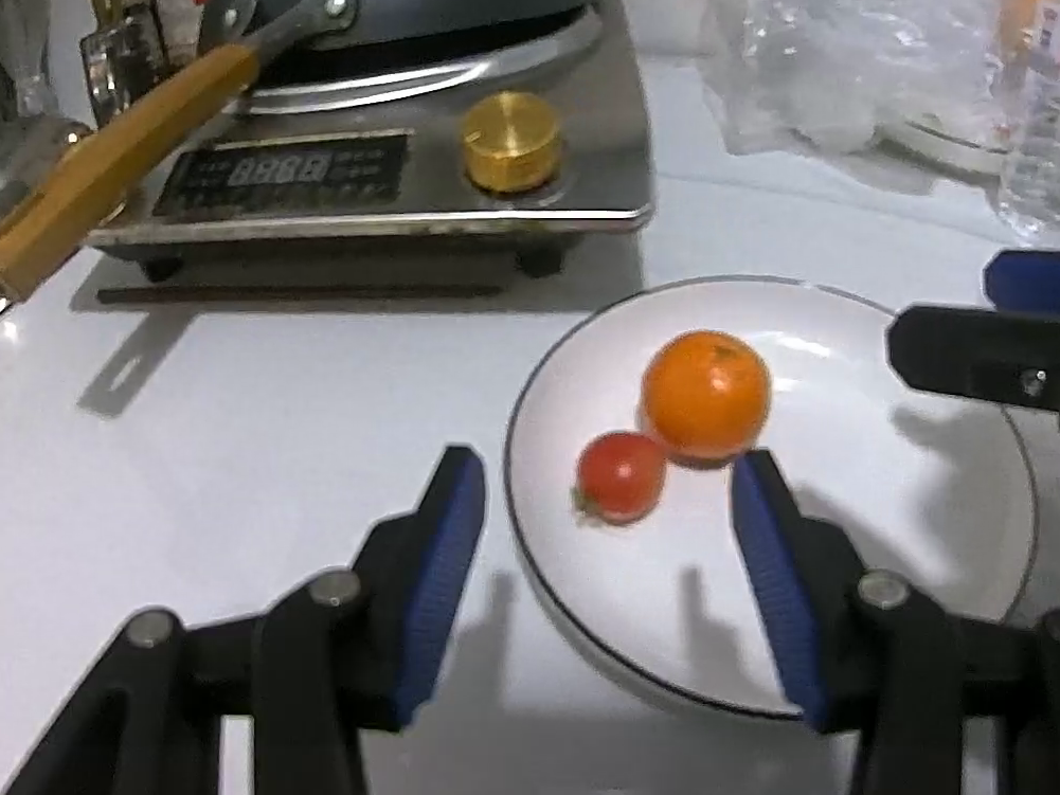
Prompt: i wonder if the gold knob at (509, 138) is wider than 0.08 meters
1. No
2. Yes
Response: 1

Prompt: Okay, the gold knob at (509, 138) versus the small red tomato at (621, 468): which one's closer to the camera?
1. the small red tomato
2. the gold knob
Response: 1

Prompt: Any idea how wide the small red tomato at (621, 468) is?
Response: 0.027 meters.

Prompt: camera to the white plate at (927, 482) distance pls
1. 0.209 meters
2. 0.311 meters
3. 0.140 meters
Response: 1

